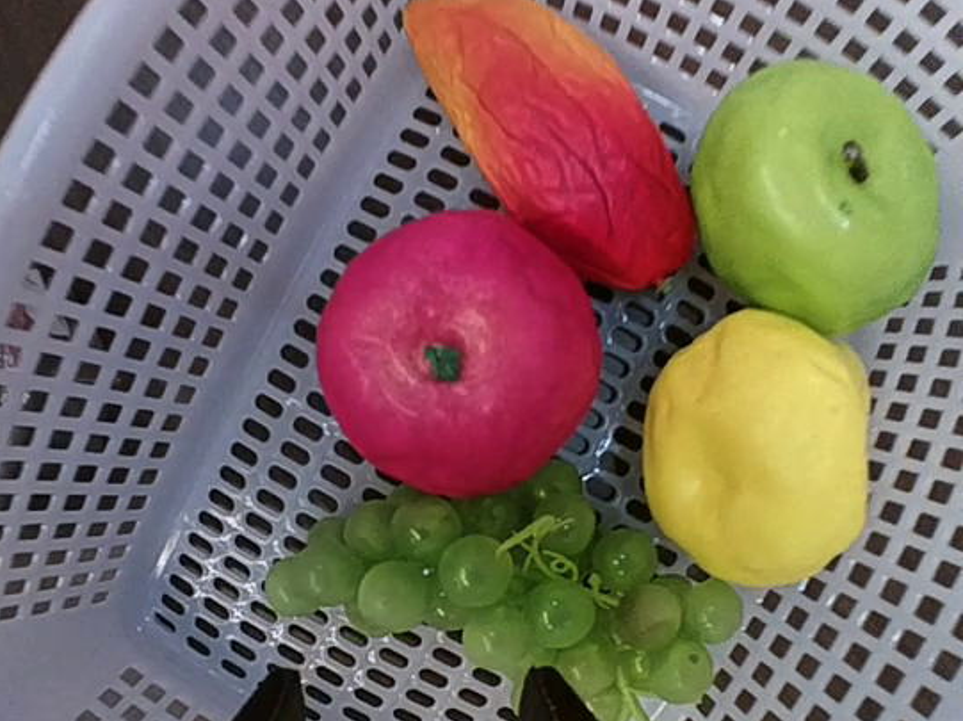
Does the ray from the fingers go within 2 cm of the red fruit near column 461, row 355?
No.
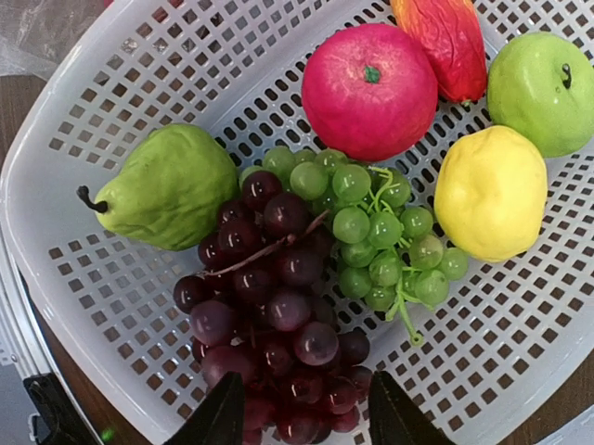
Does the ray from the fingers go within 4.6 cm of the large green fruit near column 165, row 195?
No.
